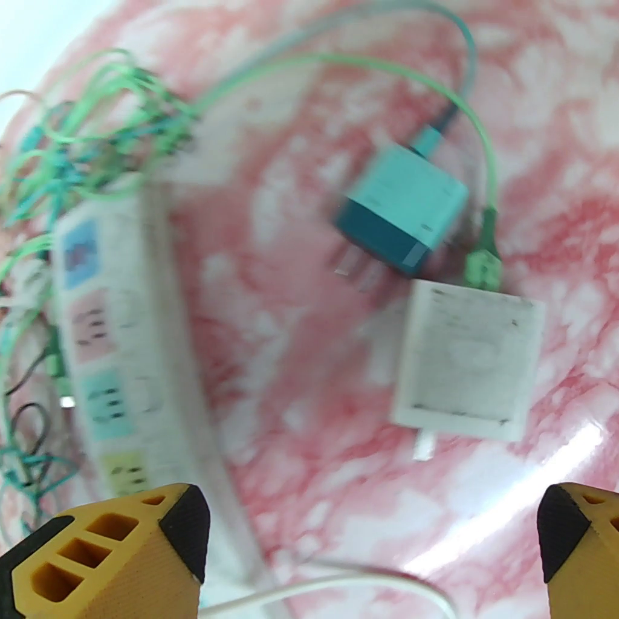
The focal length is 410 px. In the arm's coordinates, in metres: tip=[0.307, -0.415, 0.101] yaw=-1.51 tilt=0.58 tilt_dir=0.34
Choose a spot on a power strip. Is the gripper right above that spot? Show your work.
Power strip: at (141, 409)
Going straight down, the gripper lands at: (384, 426)
Offset right in the image ≈ -0.114 m
Offset up in the image ≈ 0.005 m
Image right, in the arm's axes = (cos(yaw), sin(yaw)) = (cos(-1.51), sin(-1.51)) = (0.061, -0.998)
Image up, in the arm's axes = (-sin(yaw), cos(yaw)) = (0.998, 0.061)
Move = offset right · image right + offset up · image up = -0.114 · (0.061, -0.998) + 0.005 · (0.998, 0.061) = (-0.002, 0.114) m
Target = tip + move = (0.307, -0.415) + (-0.002, 0.114) = (0.305, -0.301) m
Distance to move = √((-0.002)² + 0.114²) = 0.114 m
Lined up (within 0.02 m)? 0.114 ≥ 0.02, so no
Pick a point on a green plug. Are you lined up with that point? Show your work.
Green plug: at (482, 263)
Going straight down, the gripper lands at: (384, 426)
Offset right in the image ≈ 0.042 m
Offset up in the image ≈ 0.070 m
Image right, in the arm's axes = (cos(yaw), sin(yaw)) = (cos(-1.51), sin(-1.51)) = (0.061, -0.998)
Image up, in the arm's axes = (-sin(yaw), cos(yaw)) = (0.998, 0.061)
Move = offset right · image right + offset up · image up = 0.042 · (0.061, -0.998) + 0.070 · (0.998, 0.061) = (0.072, -0.038) m
Target = tip + move = (0.307, -0.415) + (0.072, -0.038) = (0.379, -0.453) m
Distance to move = √(0.072² + (-0.038)²) = 0.081 m
Lined up (within 0.02 m)? 0.081 ≥ 0.02, so no
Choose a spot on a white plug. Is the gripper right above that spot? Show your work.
White plug: at (471, 344)
Going straight down, the gripper lands at: (384, 426)
Offset right in the image ≈ 0.035 m
Offset up in the image ≈ 0.038 m
Image right, in the arm's axes = (cos(yaw), sin(yaw)) = (cos(-1.51), sin(-1.51)) = (0.061, -0.998)
Image up, in the arm's axes = (-sin(yaw), cos(yaw)) = (0.998, 0.061)
Move = offset right · image right + offset up · image up = 0.035 · (0.061, -0.998) + 0.038 · (0.998, 0.061) = (0.040, -0.033) m
Target = tip + move = (0.307, -0.415) + (0.040, -0.033) = (0.347, -0.448) m
Distance to move = √(0.040² + (-0.033)²) = 0.052 m
Lined up (within 0.02 m)? 0.052 ≥ 0.02, so no
